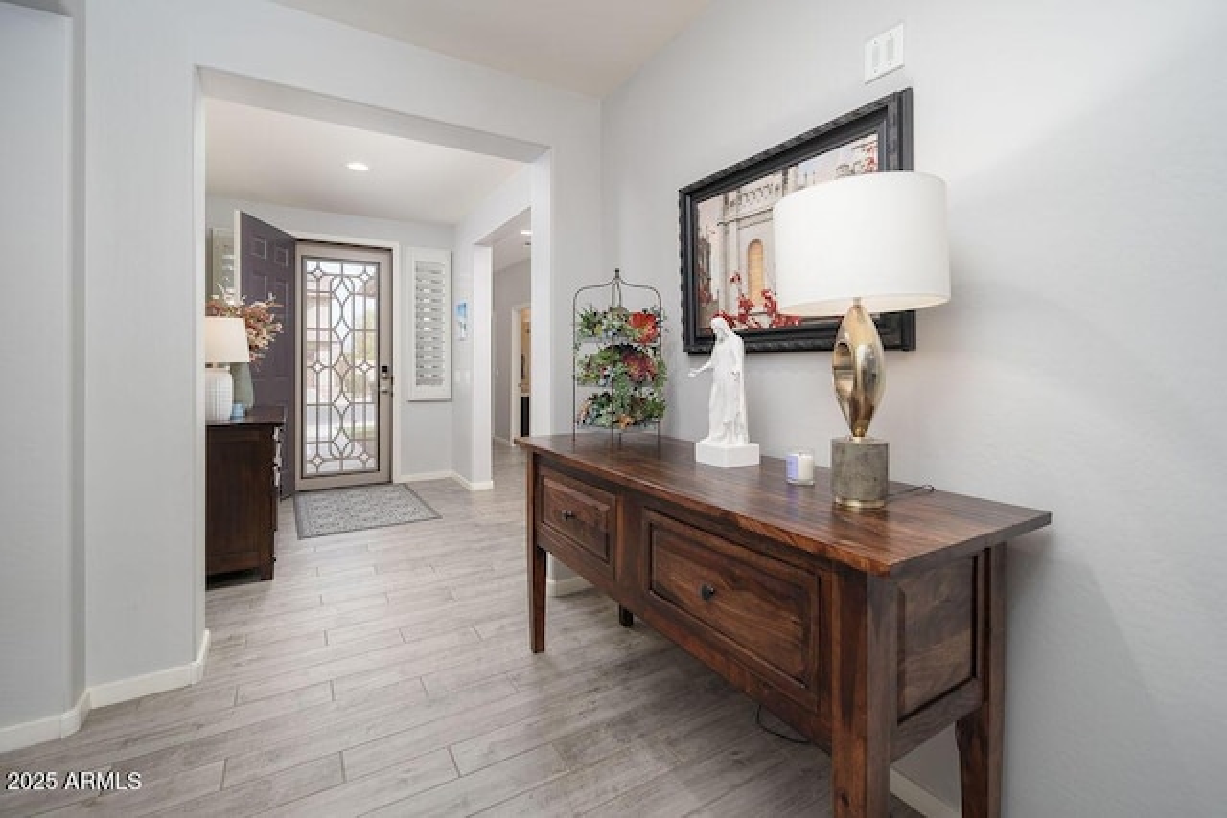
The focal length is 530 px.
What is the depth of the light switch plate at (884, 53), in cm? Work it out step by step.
Endpoints: (902, 25), (865, 81)
True span: about 19.0 cm
Span in pixels = sqrt((902 - 865)^2 + (81 - 25)^2) = 67 px
Distance = focal length * true span / span in pixels = 530 * 19.0 / 67 = 150.3 cm
